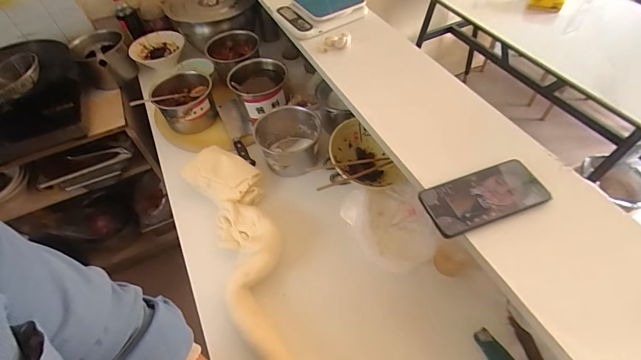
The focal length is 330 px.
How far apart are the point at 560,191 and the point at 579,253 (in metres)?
0.09

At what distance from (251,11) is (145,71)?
0.40 meters

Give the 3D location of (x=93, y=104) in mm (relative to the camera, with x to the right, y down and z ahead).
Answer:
(-694, -231, 1017)

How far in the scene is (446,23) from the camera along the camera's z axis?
161.3 cm

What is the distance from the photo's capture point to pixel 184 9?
103.2 centimetres

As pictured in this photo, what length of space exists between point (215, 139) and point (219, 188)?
177 mm

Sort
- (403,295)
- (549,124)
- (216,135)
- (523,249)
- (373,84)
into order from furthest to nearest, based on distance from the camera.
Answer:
(549,124), (216,135), (373,84), (403,295), (523,249)

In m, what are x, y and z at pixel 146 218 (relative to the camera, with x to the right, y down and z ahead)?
(-0.655, 0.143, 1.254)

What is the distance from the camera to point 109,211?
1.37 meters

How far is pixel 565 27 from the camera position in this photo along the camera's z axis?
2.01 m

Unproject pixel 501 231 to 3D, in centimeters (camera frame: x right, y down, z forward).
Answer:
(24.2, 6.9, 44.5)

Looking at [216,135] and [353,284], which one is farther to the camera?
[216,135]

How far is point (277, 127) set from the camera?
0.87 metres

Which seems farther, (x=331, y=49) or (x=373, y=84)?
(x=373, y=84)

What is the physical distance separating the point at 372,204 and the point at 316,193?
13.8cm

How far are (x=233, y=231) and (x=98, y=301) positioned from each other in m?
0.39

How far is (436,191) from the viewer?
0.46 m

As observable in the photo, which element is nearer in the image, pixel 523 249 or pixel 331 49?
pixel 523 249

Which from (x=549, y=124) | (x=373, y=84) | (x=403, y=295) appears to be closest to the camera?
(x=403, y=295)

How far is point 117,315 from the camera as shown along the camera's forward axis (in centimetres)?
30.4

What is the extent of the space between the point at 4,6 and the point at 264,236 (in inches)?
39.79

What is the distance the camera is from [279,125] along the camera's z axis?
0.86m

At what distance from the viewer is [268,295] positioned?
25.82 inches
